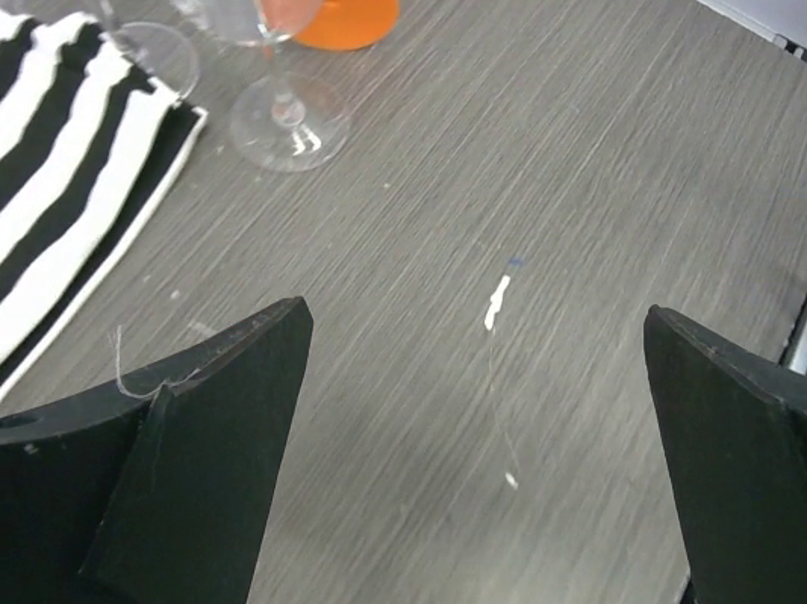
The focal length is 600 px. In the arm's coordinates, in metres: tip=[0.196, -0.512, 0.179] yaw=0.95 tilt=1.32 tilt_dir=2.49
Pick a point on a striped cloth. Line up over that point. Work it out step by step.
Striped cloth: at (99, 136)
Going straight down, the gripper lands at: (435, 419)
Error right in the image ≈ -0.187 m
Error up in the image ≈ 0.136 m
Image right, in the arm's axes = (cos(yaw), sin(yaw)) = (cos(0.95), sin(0.95)) = (0.582, 0.813)
Image up, in the arm's axes = (-sin(yaw), cos(yaw)) = (-0.813, 0.582)
Move = error right × image right + error up × image up = -0.187 × (0.582, 0.813) + 0.136 × (-0.813, 0.582) = (-0.219, -0.073) m
New position = tip + move = (0.196, -0.512) + (-0.219, -0.073) = (-0.023, -0.585) m
Length of the move = √((-0.219)² + (-0.073)²) = 0.231 m
Lined up before moving (within 0.02 m)? 0.231 ≥ 0.02, so no
